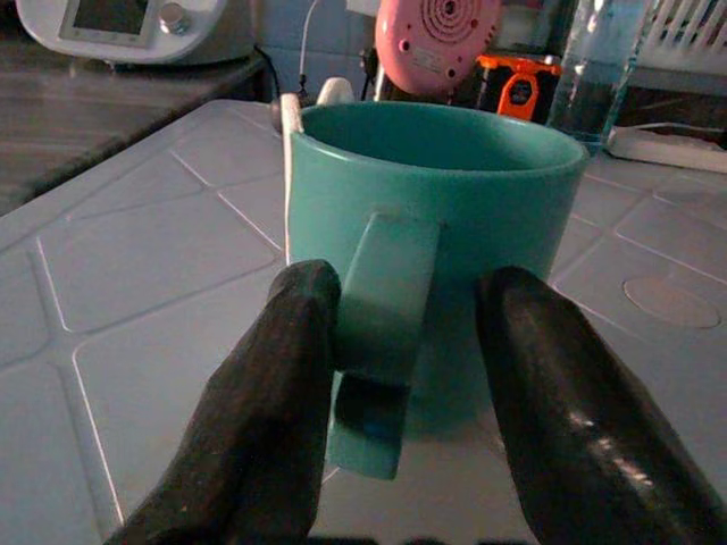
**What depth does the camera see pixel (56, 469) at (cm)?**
12.9 cm or so.

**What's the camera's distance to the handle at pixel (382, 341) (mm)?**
I'd estimate 79 mm.

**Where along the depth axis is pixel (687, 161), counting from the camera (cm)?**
It's 48.2 cm away.

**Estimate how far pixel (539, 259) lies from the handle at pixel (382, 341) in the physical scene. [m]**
About 0.060 m apart.

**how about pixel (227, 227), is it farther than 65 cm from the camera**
Nope.

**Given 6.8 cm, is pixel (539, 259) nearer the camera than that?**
Nope.

